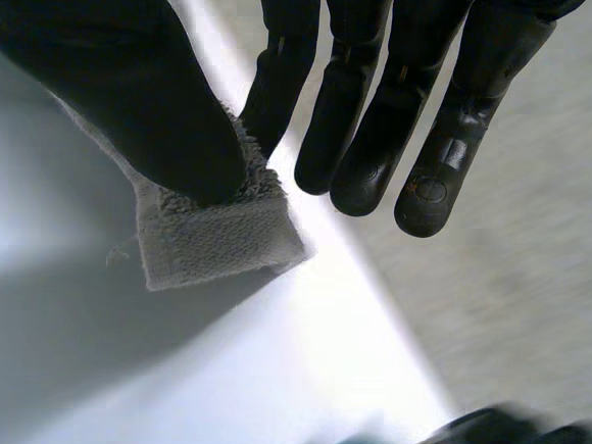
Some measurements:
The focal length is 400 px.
The camera is separated from the surface at (107, 280) by 9.1 inches.
The camera is separated from the surface at (309, 384) by 13.1 inches.
The camera is separated from the surface at (67, 371) by 7.5 inches.
The camera is separated from the surface at (352, 395) by 14.8 inches.
The camera is separated from the surface at (137, 313) by 9.3 inches.
The camera is separated from the surface at (129, 213) by 10.6 inches.
Looking through the camera, the surface at (0, 199) is about 8.0 inches away.
Between the surface at (129, 213) and the surface at (352, 395), the distance is 10.2 inches.
